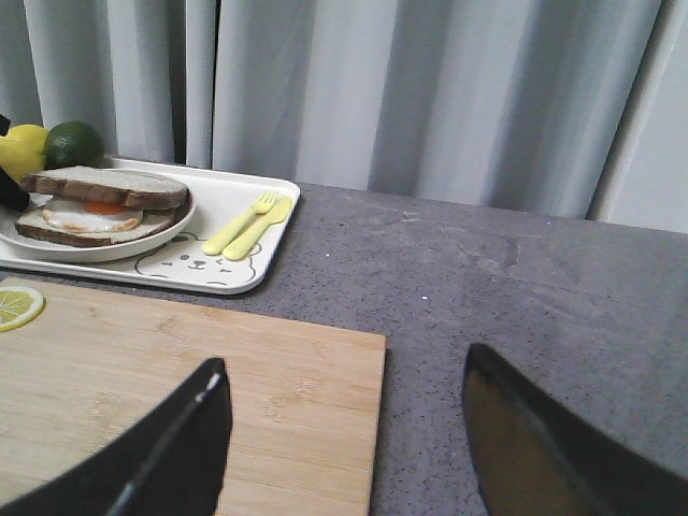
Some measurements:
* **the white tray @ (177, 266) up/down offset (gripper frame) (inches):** 5 down
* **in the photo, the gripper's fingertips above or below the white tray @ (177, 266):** below
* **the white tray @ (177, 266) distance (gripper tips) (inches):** 17
